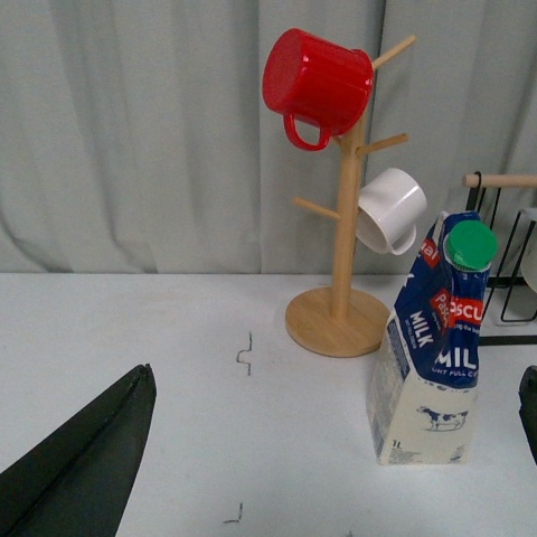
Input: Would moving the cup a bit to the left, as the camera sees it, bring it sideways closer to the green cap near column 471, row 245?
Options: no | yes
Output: no
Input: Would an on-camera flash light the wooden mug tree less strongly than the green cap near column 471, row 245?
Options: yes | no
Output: yes
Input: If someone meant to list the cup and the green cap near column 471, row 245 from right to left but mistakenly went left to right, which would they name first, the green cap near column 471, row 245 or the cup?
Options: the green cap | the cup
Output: the cup
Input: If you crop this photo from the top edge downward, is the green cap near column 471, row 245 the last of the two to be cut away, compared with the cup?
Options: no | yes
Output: yes
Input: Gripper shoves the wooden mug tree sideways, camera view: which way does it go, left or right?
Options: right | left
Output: right
